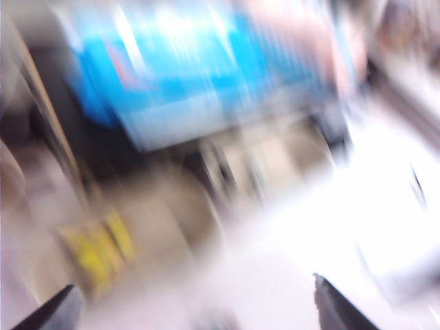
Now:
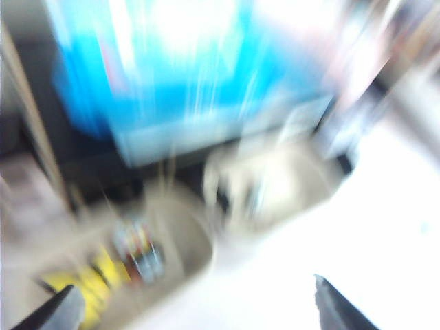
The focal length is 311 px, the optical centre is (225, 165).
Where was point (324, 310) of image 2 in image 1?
on the gripper
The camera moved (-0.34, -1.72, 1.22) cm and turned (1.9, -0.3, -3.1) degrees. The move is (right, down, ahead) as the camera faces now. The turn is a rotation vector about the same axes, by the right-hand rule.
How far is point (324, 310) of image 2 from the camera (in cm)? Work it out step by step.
In image 1: it moves with the camera, so can't triangulate
Estimated depth ≈ 8.6 cm
